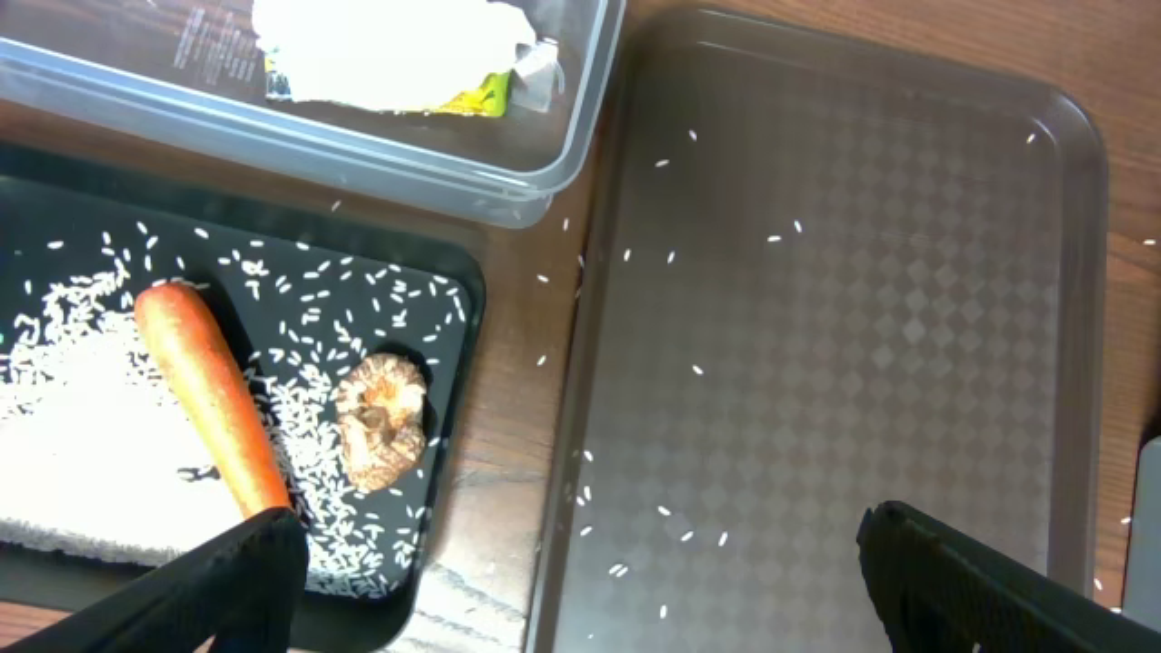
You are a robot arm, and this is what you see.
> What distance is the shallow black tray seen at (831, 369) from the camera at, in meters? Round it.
Maybe 0.33 m.
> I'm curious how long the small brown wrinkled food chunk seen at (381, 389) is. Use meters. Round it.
0.06 m end to end.
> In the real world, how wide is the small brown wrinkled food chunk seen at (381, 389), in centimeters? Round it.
4 cm, roughly.
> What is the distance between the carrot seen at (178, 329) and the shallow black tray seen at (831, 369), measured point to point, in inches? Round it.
Roughly 13 in.
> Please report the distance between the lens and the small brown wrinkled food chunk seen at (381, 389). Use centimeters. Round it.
Its depth is about 28 cm.
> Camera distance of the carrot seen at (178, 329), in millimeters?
I'd estimate 265 mm.
